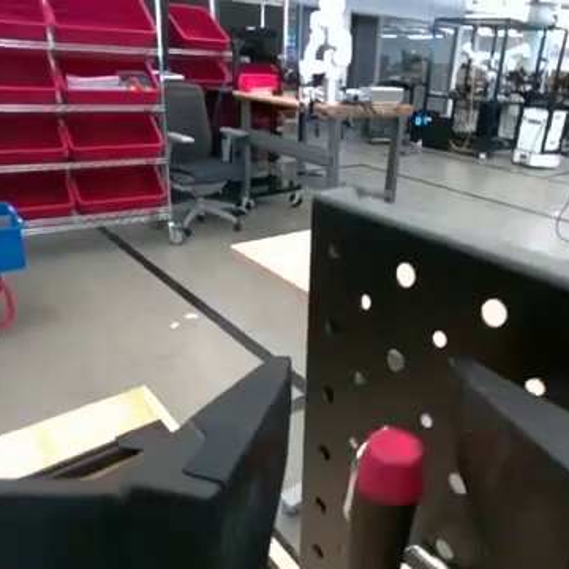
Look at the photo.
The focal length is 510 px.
What's the offset between my fingertips and the red-capped handle at (388, 473), per axis of my own frame (cm)?
=> 0.3 centimetres right, 1.8 centimetres down, 1.0 centimetres back.
